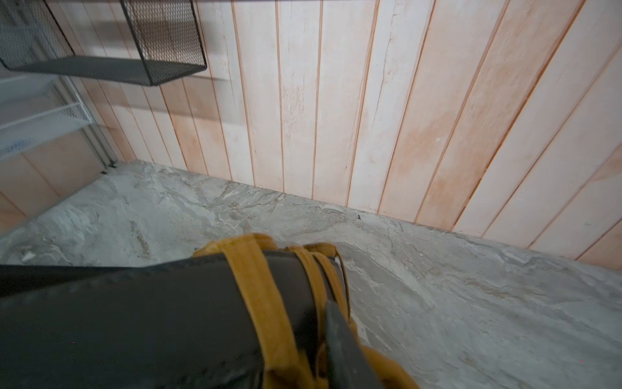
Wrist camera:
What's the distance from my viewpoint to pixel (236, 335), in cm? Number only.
6.4
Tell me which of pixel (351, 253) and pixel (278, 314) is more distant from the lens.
pixel (351, 253)
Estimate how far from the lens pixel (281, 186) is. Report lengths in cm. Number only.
51.1
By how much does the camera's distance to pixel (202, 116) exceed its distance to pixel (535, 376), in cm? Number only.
22.6
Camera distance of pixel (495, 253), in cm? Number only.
37.0
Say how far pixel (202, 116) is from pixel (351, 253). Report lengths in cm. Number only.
40.8
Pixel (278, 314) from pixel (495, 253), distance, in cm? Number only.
45.9
